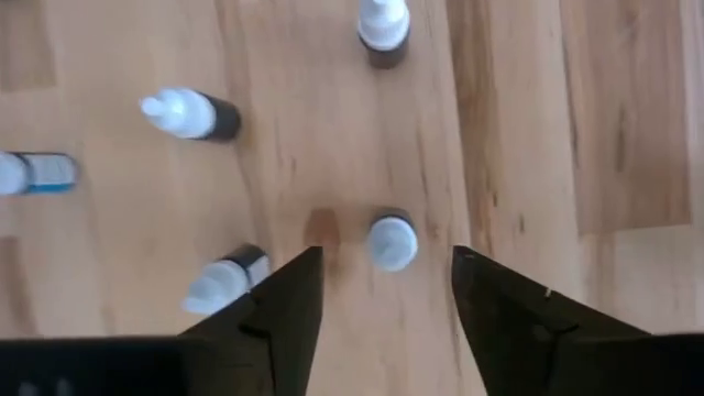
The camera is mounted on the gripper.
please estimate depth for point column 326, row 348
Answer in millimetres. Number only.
166

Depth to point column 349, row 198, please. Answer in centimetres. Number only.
16

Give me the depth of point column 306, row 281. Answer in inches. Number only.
3

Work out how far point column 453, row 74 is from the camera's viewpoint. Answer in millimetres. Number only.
148

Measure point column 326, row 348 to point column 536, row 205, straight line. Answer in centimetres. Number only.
11

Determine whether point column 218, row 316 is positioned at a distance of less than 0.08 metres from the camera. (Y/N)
Y

